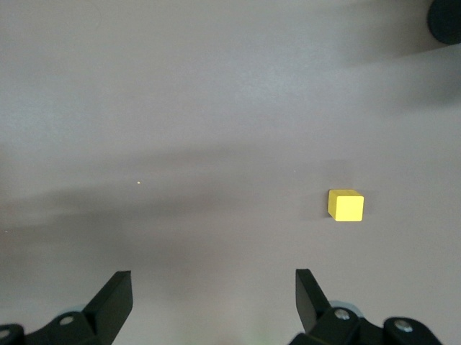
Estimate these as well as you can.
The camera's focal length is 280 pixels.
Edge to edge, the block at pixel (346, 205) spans 6.3 cm.
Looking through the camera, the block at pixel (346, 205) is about 51.2 cm away.
